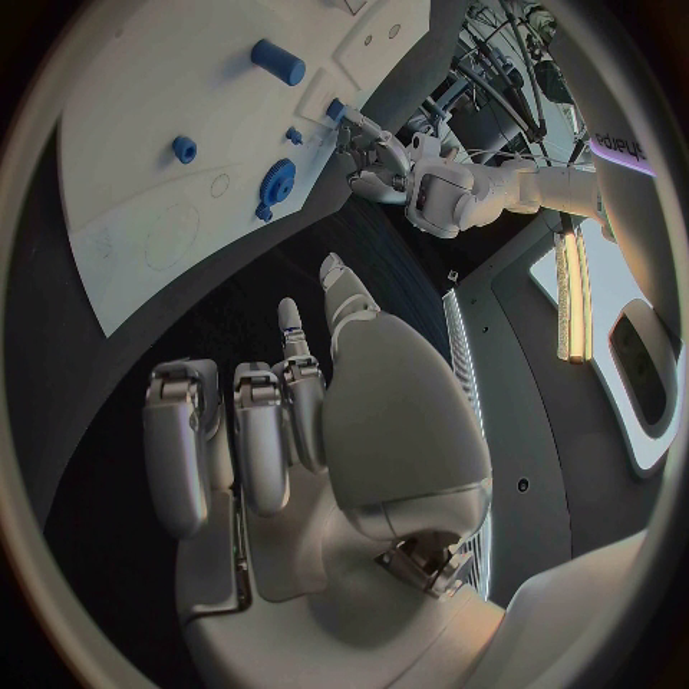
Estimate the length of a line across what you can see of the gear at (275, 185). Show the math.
True size ≈ 5.5 cm
Opposite edges: (264, 201), (292, 164)
Size in pixels = √((292 − 264)² + (201 − 164)²) = 46 px
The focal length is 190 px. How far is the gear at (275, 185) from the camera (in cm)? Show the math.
Distance = focal length × true size ÷ size in pixels = 190 × 5.5 ÷ 46 = 22.7 cm
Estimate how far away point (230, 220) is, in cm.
20.4
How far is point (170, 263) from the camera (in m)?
0.151
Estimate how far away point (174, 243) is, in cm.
14.1
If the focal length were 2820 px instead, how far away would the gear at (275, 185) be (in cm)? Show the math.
Distance = focal length × true size ÷ size in pixels = 2820 × 5.5 ÷ 46 = 337.2 cm
